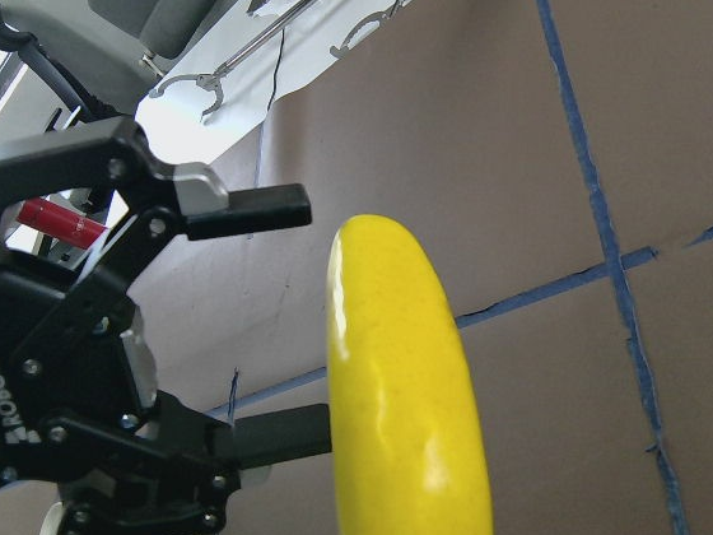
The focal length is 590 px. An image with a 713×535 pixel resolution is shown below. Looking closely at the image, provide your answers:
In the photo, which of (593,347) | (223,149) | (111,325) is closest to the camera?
(111,325)

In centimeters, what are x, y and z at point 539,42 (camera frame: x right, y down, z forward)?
(15.1, -18.6, 48.8)

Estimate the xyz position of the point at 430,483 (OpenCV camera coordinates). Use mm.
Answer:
(15, 43, 116)

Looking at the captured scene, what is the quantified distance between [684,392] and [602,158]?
16.8 cm

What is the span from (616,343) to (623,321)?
0.045ft

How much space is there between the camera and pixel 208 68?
1.368 m

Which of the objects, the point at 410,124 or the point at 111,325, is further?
the point at 410,124

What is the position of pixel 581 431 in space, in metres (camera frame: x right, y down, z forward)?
(0.130, 0.095, 0.341)

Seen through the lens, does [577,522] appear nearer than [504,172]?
Yes

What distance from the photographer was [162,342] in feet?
2.524

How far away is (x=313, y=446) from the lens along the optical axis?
0.746ft

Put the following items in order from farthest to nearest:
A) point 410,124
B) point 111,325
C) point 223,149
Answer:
point 223,149 → point 410,124 → point 111,325

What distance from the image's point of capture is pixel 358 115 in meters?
0.640

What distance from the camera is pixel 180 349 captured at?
28.58 inches

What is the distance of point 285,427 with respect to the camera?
0.760 feet

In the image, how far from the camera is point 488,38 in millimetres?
537

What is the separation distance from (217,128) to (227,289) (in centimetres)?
59.1

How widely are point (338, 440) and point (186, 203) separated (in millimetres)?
96

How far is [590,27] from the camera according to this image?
0.455 meters

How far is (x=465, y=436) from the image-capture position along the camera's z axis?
0.124 meters

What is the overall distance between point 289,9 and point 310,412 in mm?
967

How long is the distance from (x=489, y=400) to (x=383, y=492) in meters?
0.290

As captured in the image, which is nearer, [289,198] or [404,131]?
[289,198]
